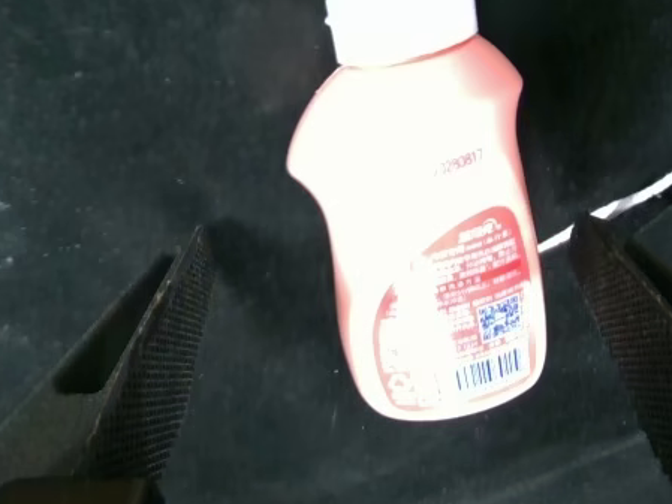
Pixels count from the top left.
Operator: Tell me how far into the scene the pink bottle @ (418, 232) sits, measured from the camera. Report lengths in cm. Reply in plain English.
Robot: Roughly 9.8 centimeters.
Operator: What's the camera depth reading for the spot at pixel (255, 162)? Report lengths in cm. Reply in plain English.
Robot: 11.8 centimeters.
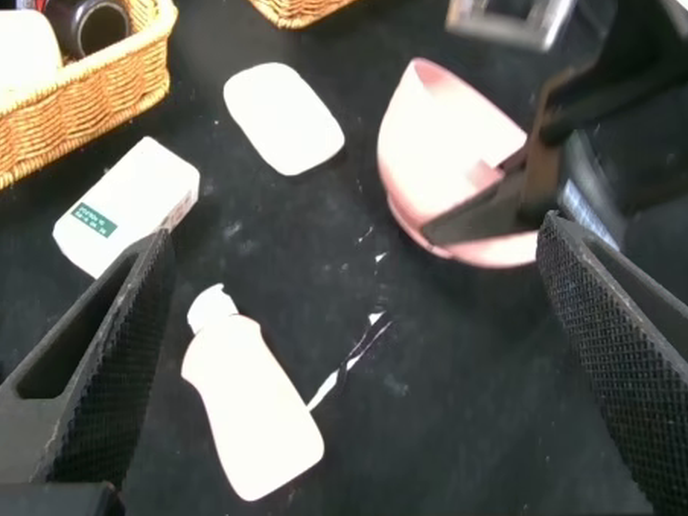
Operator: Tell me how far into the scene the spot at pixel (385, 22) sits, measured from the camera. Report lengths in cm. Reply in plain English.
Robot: Roughly 45.9 centimeters.
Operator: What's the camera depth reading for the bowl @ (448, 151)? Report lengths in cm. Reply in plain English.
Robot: 25.2 centimeters.
